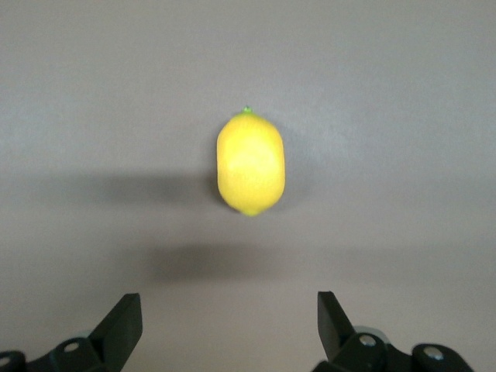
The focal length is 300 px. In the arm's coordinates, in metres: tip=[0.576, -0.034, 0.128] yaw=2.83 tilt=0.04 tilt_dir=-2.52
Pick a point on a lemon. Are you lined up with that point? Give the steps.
Lemon: pixel (250, 149)
Where the gripper would land: (234, 239)
Gap right in the picture ~ 0.014 m
Gap up in the picture ~ 0.082 m
Picture right, in the arm's axes = (cos(yaw), sin(yaw)) = (cos(2.83), sin(2.83)) = (-0.952, 0.307)
Picture up, in the arm's axes = (-sin(yaw), cos(yaw)) = (-0.307, -0.952)
Move = gap right * picture right + gap up * picture up = 0.014 * (-0.952, 0.307) + 0.082 * (-0.307, -0.952) = (-0.039, -0.074) m
Target = tip + move = (0.576, -0.034) + (-0.039, -0.074) = (0.537, -0.108) m
Distance to move = sqrt((-0.039)**2 + (-0.074)**2) = 0.084 m
Lined up (within 0.02 m)? 0.084 >= 0.02, so no
